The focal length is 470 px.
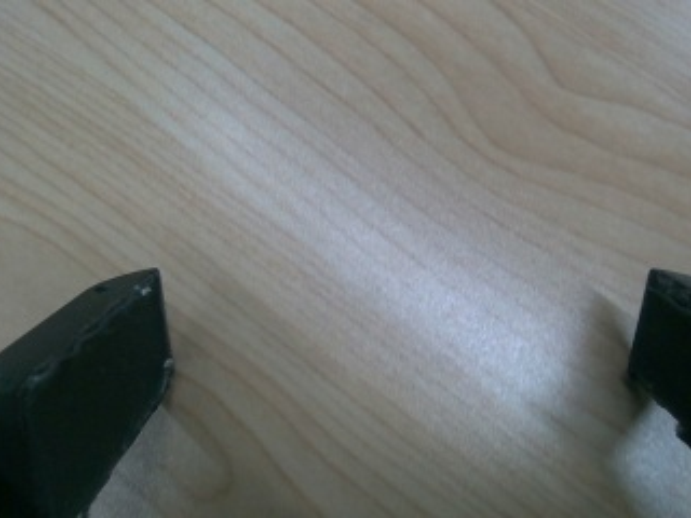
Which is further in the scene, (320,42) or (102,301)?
(320,42)

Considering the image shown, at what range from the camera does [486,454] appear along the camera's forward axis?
0.294 ft

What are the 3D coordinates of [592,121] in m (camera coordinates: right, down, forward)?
(0.060, -0.033, 0.112)

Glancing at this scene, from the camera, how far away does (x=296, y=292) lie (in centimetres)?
10.1

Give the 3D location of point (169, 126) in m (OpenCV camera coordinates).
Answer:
(-0.043, -0.032, 0.115)

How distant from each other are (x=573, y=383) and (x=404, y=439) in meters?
0.04

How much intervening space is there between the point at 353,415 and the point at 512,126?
0.08 metres

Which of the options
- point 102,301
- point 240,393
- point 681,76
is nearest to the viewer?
point 102,301

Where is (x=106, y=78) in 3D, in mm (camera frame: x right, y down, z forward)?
(-60, -46, 120)

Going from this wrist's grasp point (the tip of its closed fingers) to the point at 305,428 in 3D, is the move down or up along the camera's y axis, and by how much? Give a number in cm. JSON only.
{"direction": "down", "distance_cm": 2.7}

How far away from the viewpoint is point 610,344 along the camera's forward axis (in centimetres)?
9.6

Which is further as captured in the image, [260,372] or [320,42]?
[320,42]

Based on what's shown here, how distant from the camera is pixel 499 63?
0.387 ft

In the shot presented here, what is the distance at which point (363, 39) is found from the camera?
0.12 m

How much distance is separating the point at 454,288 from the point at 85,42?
0.372 feet

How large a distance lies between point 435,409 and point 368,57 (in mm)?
87

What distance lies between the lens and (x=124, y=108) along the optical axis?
116 mm

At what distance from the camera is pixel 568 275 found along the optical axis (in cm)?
10.0

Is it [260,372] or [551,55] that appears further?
[551,55]

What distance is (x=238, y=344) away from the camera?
0.10 metres

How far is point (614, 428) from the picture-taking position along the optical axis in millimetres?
90

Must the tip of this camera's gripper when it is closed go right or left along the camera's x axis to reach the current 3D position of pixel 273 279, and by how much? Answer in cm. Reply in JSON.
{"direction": "left", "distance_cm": 2.7}

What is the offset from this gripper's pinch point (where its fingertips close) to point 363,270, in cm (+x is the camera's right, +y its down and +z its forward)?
(-0.8, -0.4, -1.0)

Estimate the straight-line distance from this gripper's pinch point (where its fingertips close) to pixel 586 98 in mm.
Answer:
67

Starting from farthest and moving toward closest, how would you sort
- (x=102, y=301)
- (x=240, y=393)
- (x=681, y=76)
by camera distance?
(x=681, y=76), (x=240, y=393), (x=102, y=301)

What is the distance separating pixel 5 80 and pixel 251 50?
6.3 centimetres

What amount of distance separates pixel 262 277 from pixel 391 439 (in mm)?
43
